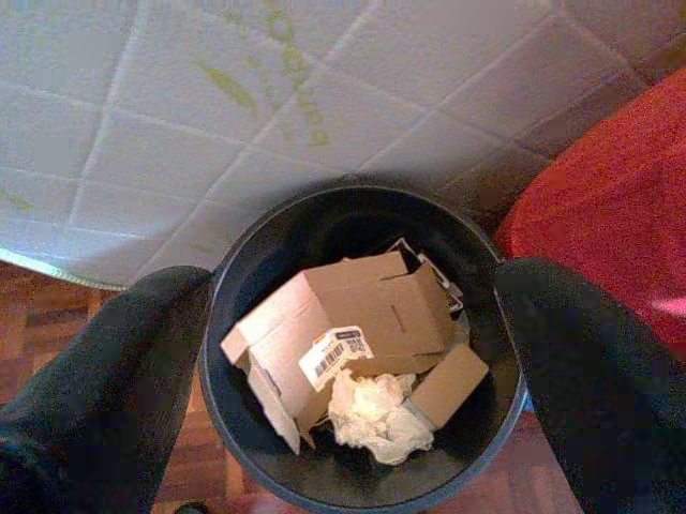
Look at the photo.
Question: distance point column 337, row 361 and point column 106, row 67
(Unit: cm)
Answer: about 32.5 cm

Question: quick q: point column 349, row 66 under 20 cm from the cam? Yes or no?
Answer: no

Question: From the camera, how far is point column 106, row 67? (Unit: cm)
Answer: about 23.3 cm

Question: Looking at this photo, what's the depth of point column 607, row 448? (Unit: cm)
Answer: about 6.6 cm

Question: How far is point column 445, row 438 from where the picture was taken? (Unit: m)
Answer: about 0.377 m

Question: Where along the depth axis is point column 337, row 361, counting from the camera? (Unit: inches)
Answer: about 17.6 in

